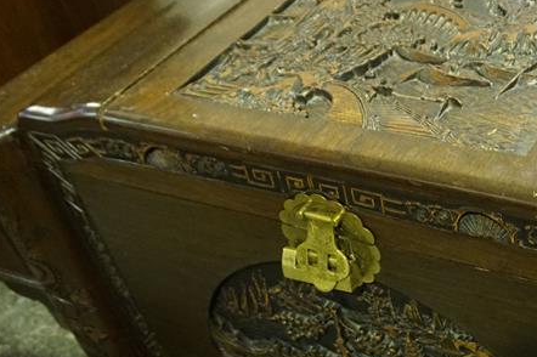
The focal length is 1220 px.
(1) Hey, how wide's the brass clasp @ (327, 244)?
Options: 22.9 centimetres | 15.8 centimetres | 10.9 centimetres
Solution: 10.9 centimetres
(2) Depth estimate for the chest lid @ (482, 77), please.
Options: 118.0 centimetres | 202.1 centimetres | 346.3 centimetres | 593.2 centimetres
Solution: 118.0 centimetres
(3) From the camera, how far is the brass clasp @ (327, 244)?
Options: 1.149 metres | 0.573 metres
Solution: 1.149 metres
